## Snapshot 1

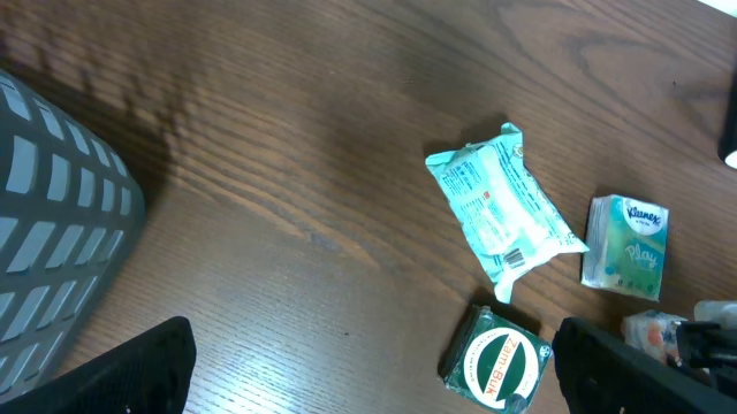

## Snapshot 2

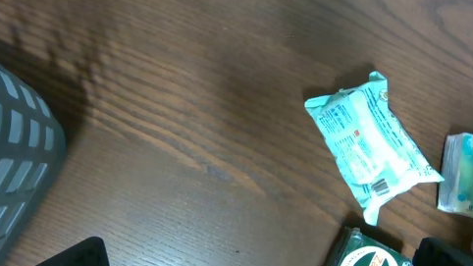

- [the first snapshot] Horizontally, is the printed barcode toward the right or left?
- Right.
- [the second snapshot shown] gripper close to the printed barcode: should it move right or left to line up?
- Right.
